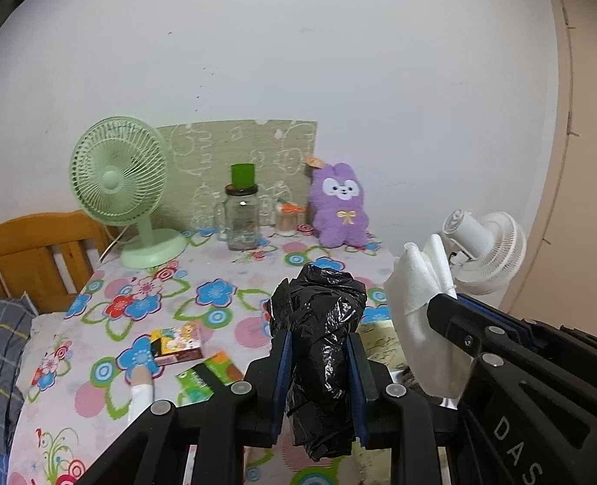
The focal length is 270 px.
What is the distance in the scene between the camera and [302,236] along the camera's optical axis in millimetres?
671

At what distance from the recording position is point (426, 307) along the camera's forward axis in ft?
0.425

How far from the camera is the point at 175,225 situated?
2.235 feet

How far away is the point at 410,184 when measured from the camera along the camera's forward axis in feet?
2.472

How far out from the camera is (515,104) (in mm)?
654

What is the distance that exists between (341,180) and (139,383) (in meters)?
0.590

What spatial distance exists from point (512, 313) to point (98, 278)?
1.619 metres

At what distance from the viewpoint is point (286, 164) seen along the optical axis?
671 mm

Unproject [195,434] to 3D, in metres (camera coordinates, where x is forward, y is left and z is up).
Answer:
(0.061, 0.033, -0.057)

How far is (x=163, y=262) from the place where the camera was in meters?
0.535

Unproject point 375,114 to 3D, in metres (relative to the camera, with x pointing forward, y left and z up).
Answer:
(0.643, -0.200, 0.354)

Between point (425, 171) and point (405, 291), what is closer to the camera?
point (405, 291)

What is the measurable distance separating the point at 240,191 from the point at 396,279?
1.459 ft

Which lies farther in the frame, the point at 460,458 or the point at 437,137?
the point at 437,137

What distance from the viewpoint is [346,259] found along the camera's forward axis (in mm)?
577

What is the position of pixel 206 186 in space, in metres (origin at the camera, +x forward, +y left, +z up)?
(0.656, 0.239, 0.149)

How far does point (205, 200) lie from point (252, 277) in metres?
0.295

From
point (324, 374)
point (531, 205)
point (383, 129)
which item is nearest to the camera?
point (324, 374)

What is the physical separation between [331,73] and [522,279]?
120.1 cm

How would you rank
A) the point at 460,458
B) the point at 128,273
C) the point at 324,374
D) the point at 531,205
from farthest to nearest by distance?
the point at 531,205, the point at 128,273, the point at 324,374, the point at 460,458

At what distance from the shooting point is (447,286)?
122 mm

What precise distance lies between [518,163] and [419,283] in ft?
3.607

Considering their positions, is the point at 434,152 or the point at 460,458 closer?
the point at 460,458
